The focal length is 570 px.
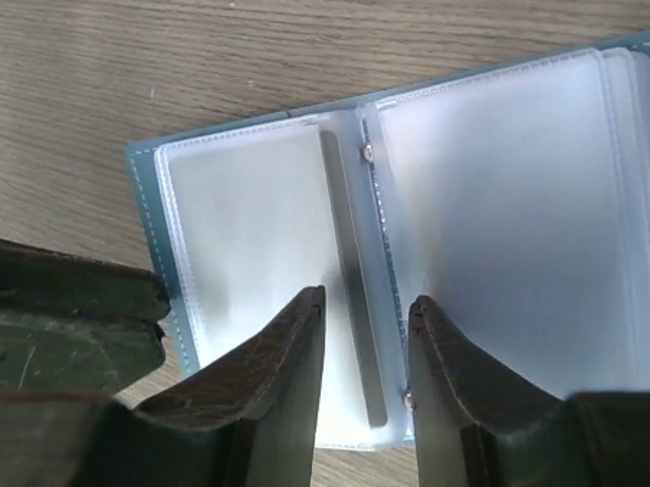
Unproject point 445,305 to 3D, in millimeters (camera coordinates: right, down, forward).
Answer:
(31, 16, 142)

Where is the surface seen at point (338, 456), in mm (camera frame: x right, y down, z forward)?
(5, 71, 188)

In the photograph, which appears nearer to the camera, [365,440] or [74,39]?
[365,440]

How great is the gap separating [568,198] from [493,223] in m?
0.02

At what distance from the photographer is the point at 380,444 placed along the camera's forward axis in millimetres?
164

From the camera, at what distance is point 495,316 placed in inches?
5.29

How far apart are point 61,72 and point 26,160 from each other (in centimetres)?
4.6

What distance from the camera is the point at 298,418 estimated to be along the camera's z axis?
0.10m

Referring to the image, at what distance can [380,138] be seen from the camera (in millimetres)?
143

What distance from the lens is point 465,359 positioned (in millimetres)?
95

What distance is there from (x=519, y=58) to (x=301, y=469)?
10.2cm

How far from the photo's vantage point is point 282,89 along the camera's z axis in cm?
16.7

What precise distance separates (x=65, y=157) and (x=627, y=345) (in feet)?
0.69

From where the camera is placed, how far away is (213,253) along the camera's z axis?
0.568ft

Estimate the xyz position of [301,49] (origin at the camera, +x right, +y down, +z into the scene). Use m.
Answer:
(-0.006, -0.055, 0.160)

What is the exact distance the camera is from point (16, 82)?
0.773 feet

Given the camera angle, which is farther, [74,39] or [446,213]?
[74,39]

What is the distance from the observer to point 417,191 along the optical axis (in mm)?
139

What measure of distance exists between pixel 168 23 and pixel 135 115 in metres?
0.04

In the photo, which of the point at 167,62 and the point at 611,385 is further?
the point at 167,62

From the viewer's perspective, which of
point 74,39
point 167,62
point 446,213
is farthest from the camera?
point 74,39

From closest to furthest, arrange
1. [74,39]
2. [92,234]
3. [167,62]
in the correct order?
[167,62] → [74,39] → [92,234]

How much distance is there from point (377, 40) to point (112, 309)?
4.36 inches
